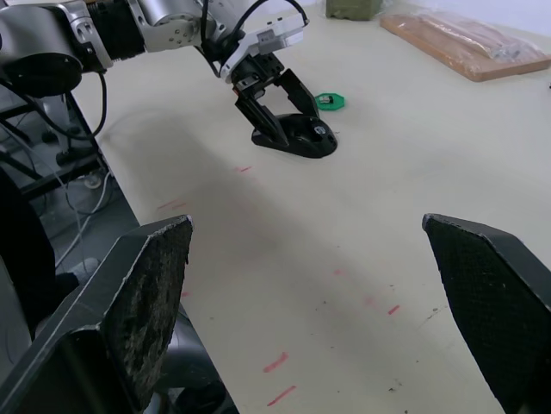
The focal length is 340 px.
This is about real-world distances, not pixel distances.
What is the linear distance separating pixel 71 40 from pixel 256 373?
347 mm

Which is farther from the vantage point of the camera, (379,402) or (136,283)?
(379,402)

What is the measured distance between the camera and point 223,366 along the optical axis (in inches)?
9.48

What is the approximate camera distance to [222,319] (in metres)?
0.266

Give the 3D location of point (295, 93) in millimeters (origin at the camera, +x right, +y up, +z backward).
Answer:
(28, 138, -421)

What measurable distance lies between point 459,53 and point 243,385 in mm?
606

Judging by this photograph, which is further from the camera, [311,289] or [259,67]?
[259,67]

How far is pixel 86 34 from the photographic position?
0.327m

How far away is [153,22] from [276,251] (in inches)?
10.08

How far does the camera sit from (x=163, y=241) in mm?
78

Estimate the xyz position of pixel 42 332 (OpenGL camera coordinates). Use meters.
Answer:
(-0.038, -0.021, -0.055)

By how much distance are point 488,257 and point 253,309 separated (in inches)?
8.67

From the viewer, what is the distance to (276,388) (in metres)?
0.228

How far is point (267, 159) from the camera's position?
1.339 feet

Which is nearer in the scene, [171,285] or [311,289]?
[171,285]

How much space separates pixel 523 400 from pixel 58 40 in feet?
1.313

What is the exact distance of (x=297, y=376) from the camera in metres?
0.232

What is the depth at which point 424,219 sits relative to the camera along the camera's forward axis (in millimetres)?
104

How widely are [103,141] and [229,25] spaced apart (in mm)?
243

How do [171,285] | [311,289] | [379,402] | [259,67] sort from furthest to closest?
1. [259,67]
2. [311,289]
3. [379,402]
4. [171,285]

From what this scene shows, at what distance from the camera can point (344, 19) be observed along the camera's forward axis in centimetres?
78.6

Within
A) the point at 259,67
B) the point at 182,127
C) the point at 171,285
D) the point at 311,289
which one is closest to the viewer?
the point at 171,285

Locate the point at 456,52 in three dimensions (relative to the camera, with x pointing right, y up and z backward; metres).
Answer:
(0.312, 0.259, -0.566)
